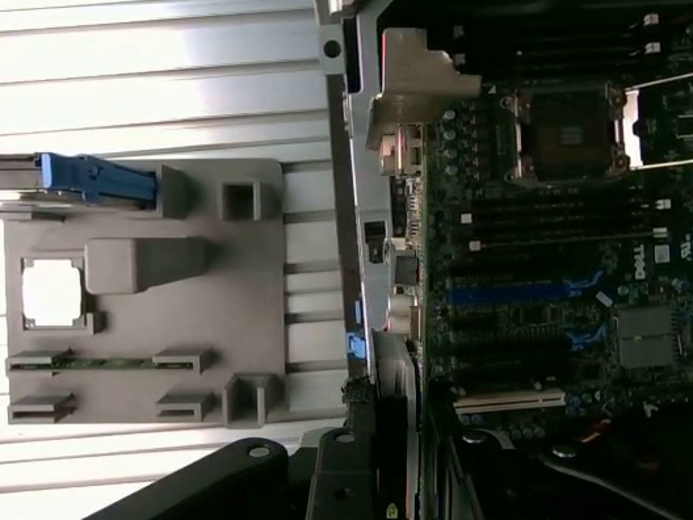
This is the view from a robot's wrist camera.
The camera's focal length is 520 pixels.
Q: What distance is the spot at <655, 156> from the camera at?
Options: 38.1 cm | 21.6 cm | 67.0 cm | 12.3 cm
A: 38.1 cm
Q: Which has the larger distance to the camera, the spot at <32, 9> or the spot at <414, 406>?
Options: the spot at <32, 9> | the spot at <414, 406>
A: the spot at <32, 9>
Q: How far back from the lens is the spot at <193, 217>?
Options: 10.4 cm | 40.9 cm | 81.1 cm | 20.6 cm
A: 40.9 cm
Q: Camera-to-spot at <175, 188> range?
Options: 137.9 cm | 39.1 cm | 258.8 cm | 73.4 cm
A: 39.1 cm
Q: how far away is the spot at <17, 247> from the camera in this shot
Options: 23.0 cm | 41.3 cm
A: 41.3 cm
Q: The spot at <655, 156> to the spot at <175, 188>, how far?
Options: 20.5 cm | 36.5 cm
A: 36.5 cm
